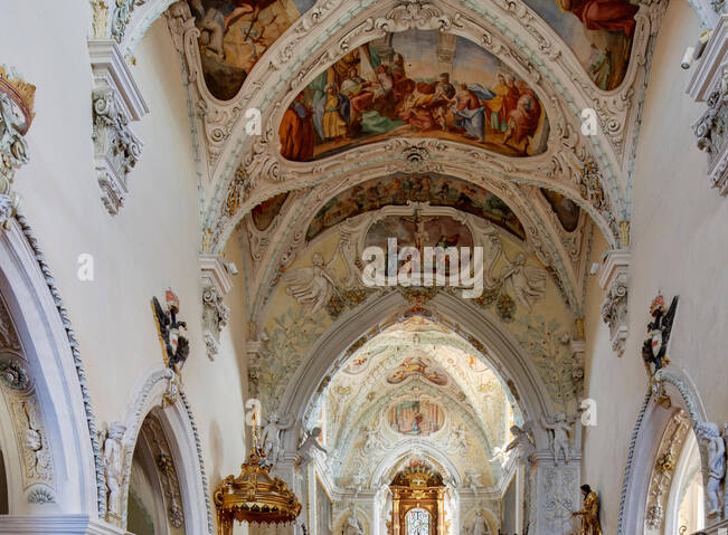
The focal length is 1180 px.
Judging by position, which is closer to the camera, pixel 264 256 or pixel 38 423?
pixel 38 423

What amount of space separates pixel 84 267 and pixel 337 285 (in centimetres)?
1095

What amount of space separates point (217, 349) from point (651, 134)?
679 centimetres

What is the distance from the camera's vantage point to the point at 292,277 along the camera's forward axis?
21.1 m

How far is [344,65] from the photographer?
16882mm

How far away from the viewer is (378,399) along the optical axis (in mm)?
34134

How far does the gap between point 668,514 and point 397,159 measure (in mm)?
7018

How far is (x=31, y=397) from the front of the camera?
32.6ft

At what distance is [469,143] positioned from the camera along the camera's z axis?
59.7 feet

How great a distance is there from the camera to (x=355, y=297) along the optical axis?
21.5 m

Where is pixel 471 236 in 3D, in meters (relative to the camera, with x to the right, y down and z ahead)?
(1.94, -0.56, 21.32)

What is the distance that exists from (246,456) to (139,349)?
7171 mm

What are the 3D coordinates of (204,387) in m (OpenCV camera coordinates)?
(-2.17, 1.63, 16.16)

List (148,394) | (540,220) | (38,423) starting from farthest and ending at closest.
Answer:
(540,220) → (148,394) → (38,423)

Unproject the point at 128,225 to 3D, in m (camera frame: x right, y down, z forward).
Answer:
(-2.41, -0.43, 12.26)

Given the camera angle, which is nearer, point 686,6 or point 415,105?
point 686,6

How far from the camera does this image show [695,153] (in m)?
12.0

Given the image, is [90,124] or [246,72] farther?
[246,72]

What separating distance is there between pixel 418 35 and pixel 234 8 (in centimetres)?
284

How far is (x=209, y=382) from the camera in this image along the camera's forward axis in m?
16.6

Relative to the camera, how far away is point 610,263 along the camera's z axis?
51.0 feet

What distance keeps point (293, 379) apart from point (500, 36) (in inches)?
330

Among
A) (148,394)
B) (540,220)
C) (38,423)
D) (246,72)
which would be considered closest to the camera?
(38,423)
